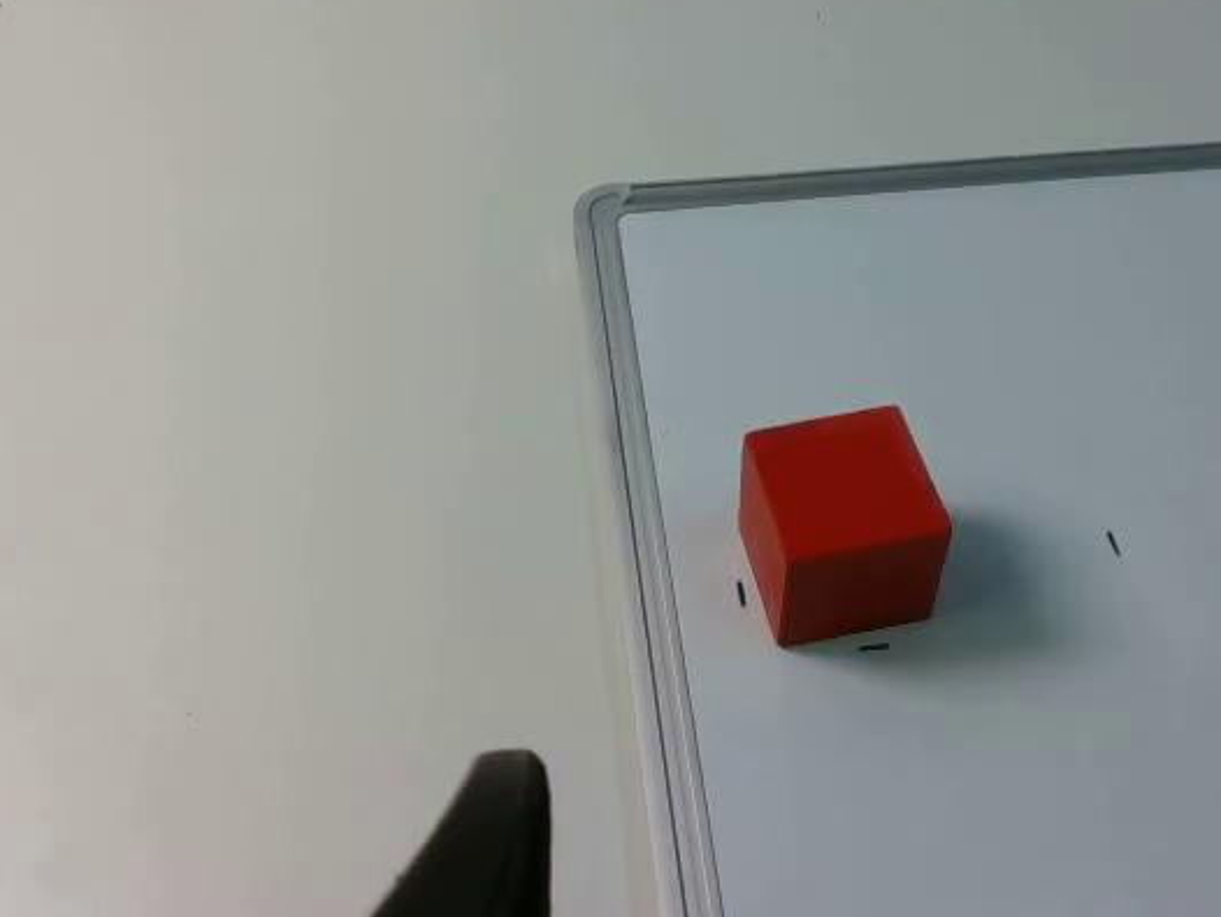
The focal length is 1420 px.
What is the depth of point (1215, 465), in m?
0.485
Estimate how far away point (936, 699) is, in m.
0.425
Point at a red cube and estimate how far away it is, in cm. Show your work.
Location: (843, 523)
Endpoints: (823, 418), (866, 630)
Size in the image = sqrt((866 - 823)**2 + (630 - 418)**2) = 216 px
True size ~ 6.6 cm
Depth = focal length * true size / size in the image = 1420 * 6.6 / 216 = 43.4 cm
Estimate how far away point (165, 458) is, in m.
0.495
